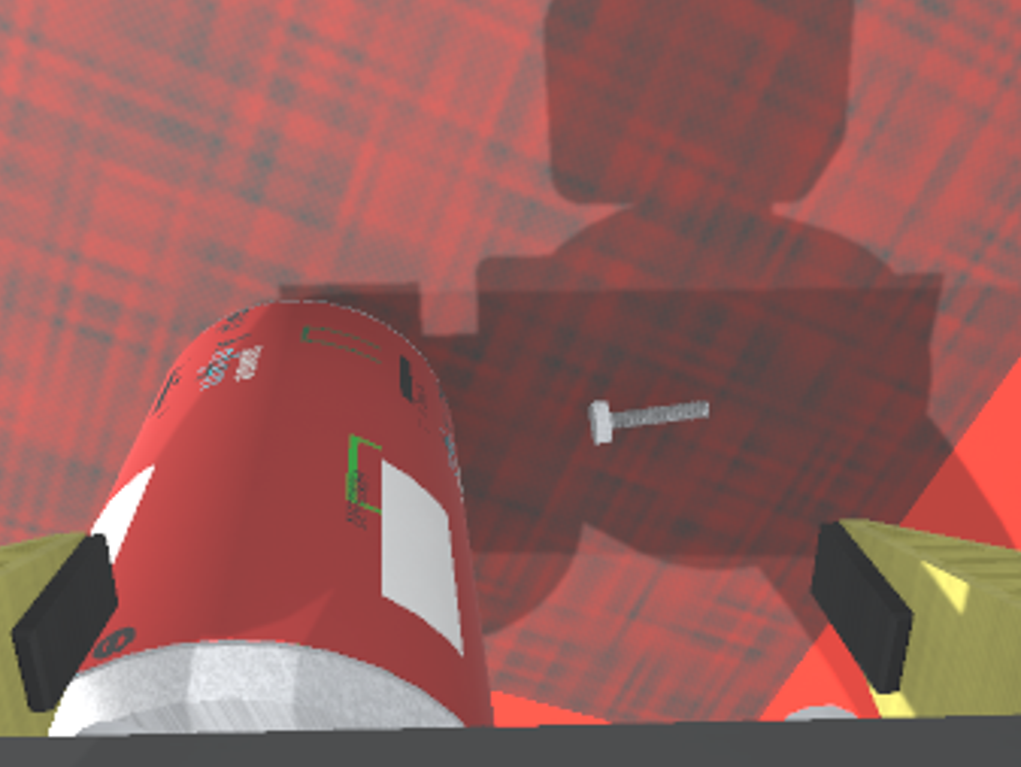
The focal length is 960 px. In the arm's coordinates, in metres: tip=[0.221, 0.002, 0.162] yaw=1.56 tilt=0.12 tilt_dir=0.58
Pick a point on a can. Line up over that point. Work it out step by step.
Can: pixel (289, 541)
Spot straight below the gripper: (422, 236)
Gap right in the image ~ -0.021 m
Gap up in the image ~ -0.012 m
Image right, in the arm's axes = (cos(yaw), sin(yaw)) = (cos(1.56), sin(1.56)) = (0.011, 1.000)
Image up, in the arm's axes = (-sin(yaw), cos(yaw)) = (-1.000, 0.011)
Move = gap right * image right + gap up * image up = -0.021 * (0.011, 1.000) + (-0.012) * (-1.000, 0.011) = (0.012, -0.021) m
Target = tip + move = (0.221, 0.002) + (0.012, -0.021) = (0.233, -0.019) m
Distance to move = sqrt(0.012**2 + (-0.021)**2) = 0.024 m
Lined up before moving (within 0.02 m)? 0.024 >= 0.02, so no
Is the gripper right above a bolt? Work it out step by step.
Bolt: pixel (640, 416)
Spot straight below the gripper: (422, 236)
Gap right in the image ~ 0.048 m
Gap up in the image ~ -0.041 m
Image right, in the arm's axes = (cos(yaw), sin(yaw)) = (cos(1.56), sin(1.56)) = (0.011, 1.000)
Image up, in the arm's axes = (-sin(yaw), cos(yaw)) = (-1.000, 0.011)
Move = gap right * image right + gap up * image up = 0.048 * (0.011, 1.000) + (-0.041) * (-1.000, 0.011) = (0.042, 0.048) m
Target = tip + move = (0.221, 0.002) + (0.042, 0.048) = (0.263, 0.050) m
Distance to move = sqrt(0.042**2 + 0.048**2) = 0.064 m
Lined up (within 0.02 m)? 0.064 >= 0.02, so no
